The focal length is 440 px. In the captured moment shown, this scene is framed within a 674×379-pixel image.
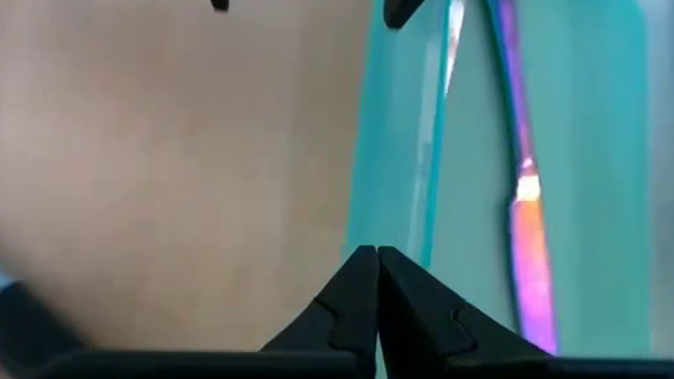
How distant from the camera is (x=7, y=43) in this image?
5.47 inches

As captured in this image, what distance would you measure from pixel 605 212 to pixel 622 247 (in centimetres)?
2.1

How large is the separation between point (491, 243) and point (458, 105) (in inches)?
2.55

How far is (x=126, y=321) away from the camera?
142 mm

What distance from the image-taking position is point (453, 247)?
192 millimetres

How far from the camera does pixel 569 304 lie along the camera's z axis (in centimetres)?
21.2

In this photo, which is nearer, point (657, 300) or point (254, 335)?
point (254, 335)

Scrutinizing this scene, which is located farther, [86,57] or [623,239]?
[623,239]

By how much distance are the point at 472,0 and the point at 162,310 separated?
0.638 ft

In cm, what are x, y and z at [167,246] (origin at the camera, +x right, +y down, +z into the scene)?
(-5.8, 2.0, 15.0)

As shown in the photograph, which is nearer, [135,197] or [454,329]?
[454,329]

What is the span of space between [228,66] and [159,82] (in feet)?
0.085

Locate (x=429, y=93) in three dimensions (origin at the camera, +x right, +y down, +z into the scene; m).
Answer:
(0.042, -0.043, 0.197)

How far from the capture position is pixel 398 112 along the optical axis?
190 mm

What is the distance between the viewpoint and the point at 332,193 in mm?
174

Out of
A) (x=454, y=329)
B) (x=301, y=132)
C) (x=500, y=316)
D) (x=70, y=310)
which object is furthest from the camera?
(x=500, y=316)

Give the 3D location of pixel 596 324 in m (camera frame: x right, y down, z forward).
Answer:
(0.129, 0.067, 0.216)

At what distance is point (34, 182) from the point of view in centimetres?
13.8

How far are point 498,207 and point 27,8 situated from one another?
200 mm

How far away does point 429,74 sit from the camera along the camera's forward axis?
0.650 ft

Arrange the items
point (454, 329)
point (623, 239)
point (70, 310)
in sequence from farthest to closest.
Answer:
point (623, 239), point (70, 310), point (454, 329)

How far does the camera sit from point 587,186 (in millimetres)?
226

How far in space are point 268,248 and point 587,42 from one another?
207mm
